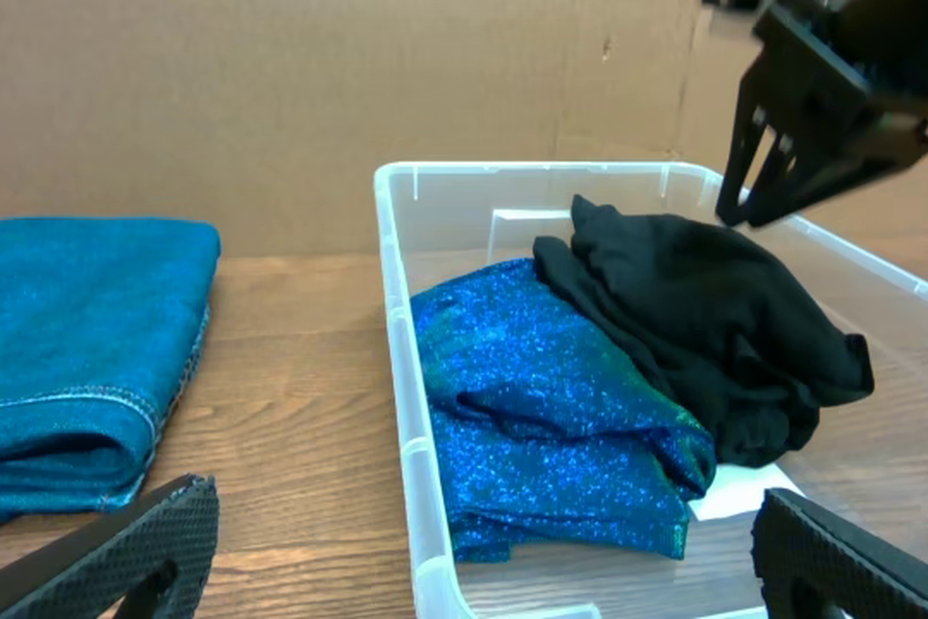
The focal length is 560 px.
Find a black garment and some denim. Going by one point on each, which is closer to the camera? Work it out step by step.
Black garment: pixel (693, 298), depth ~ 34.0 cm
Denim: pixel (71, 298), depth ~ 38.3 cm
Comparison: 34.0 < 38.3
Closer to the camera: black garment
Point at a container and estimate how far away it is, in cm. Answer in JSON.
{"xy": [915, 461], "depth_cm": 30.6}
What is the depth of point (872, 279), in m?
0.315
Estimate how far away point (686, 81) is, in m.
0.604
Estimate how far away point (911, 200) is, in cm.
74.1
